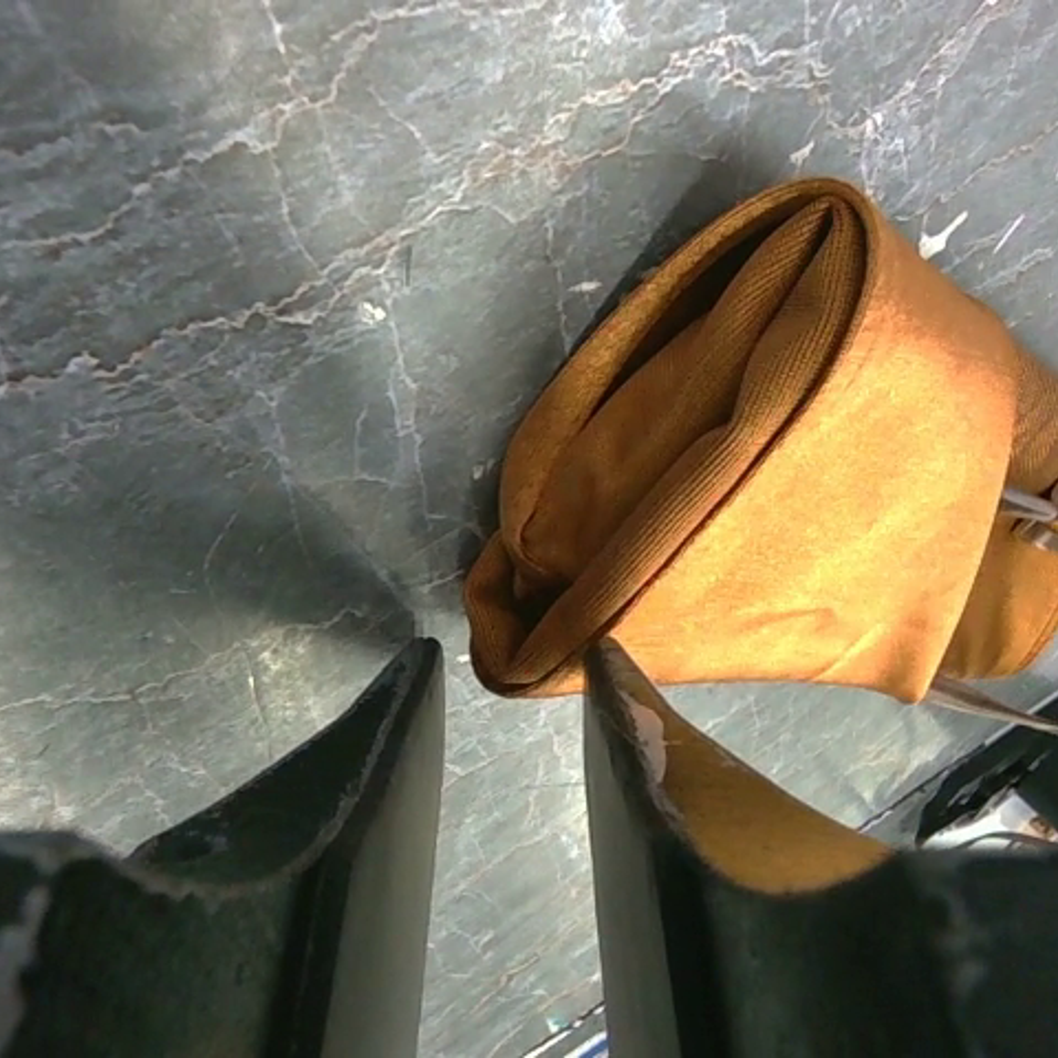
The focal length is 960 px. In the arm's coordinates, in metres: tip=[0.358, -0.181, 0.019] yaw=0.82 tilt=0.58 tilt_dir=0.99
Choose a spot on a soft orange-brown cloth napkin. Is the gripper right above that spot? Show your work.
Soft orange-brown cloth napkin: pixel (776, 439)
Going straight down, the gripper lands at: (509, 651)
Error right in the picture ≈ 0.028 m
Error up in the picture ≈ 0.043 m
Picture right, in the arm's axes = (cos(yaw), sin(yaw)) = (cos(0.82), sin(0.82)) = (0.682, 0.731)
Picture up, in the arm's axes = (-sin(yaw), cos(yaw)) = (-0.731, 0.682)
Move = error right × picture right + error up × picture up = 0.028 × (0.682, 0.731) + 0.043 × (-0.731, 0.682) = (-0.012, 0.050) m
Goal = tip + move = (0.358, -0.181) + (-0.012, 0.050) = (0.346, -0.131) m
Distance to move = √((-0.012)² + 0.050²) = 0.051 m
Lined up (within 0.02 m)? 0.051 ≥ 0.02, so no
